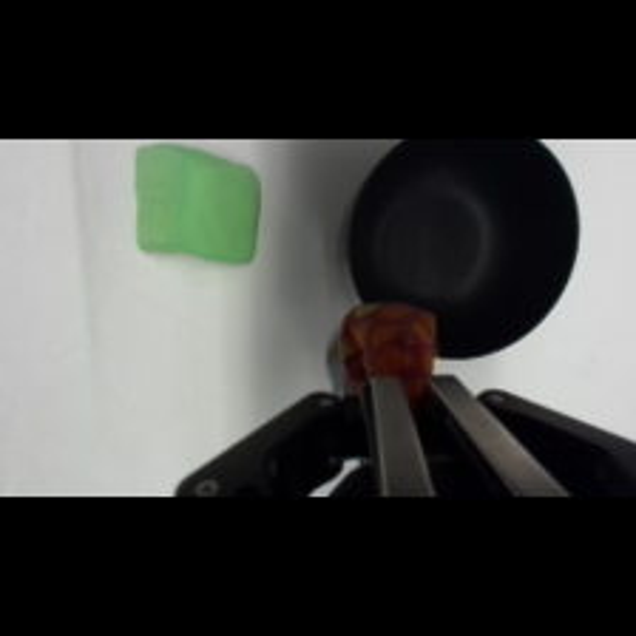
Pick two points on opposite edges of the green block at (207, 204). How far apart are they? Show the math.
Physical span ≈ 9.4 cm
Endpoints: (137, 195), (255, 211)
Span in pixels = √((255 − 137)² + (211 − 195)²) = 119 px
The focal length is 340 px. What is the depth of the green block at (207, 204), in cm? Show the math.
Distance from the camera = focal length × physical span ÷ span in pixels = 340 × 9.4 ÷ 119 = 26.9 cm
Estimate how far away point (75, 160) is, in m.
0.28
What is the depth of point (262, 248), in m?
0.31
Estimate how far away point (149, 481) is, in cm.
34.3
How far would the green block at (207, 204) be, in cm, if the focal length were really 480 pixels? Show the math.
Distance from the camera = focal length × physical span ÷ span in pixels = 480 × 9.4 ÷ 119 = 37.9 cm
